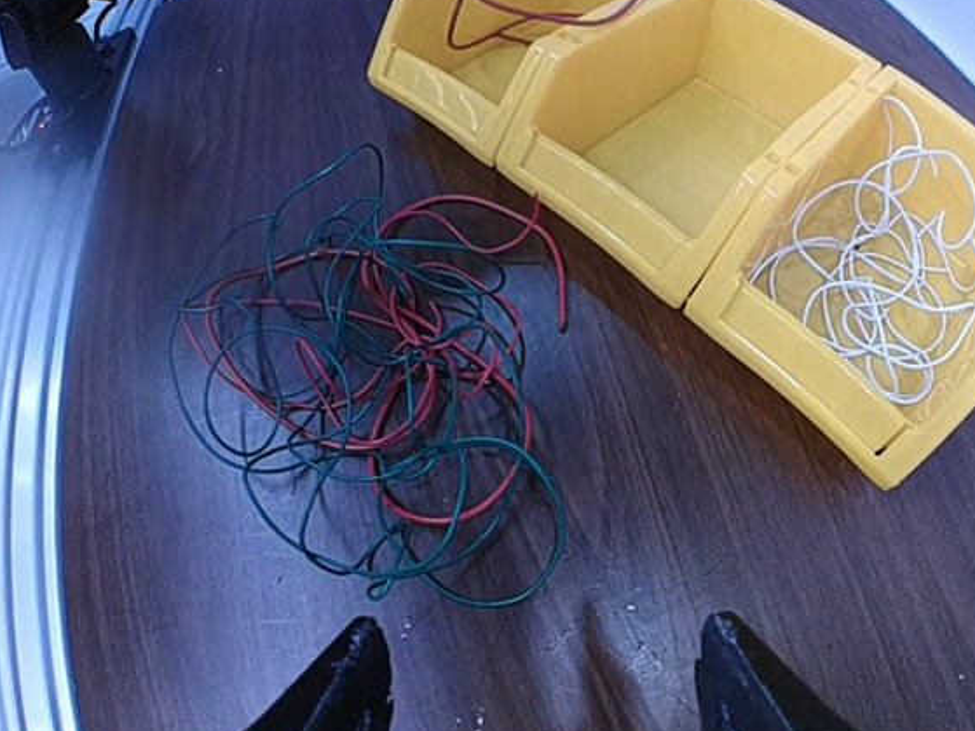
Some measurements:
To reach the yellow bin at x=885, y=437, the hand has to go right.
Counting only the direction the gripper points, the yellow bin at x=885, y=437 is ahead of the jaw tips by 4 inches.
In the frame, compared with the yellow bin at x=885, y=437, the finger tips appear lower.
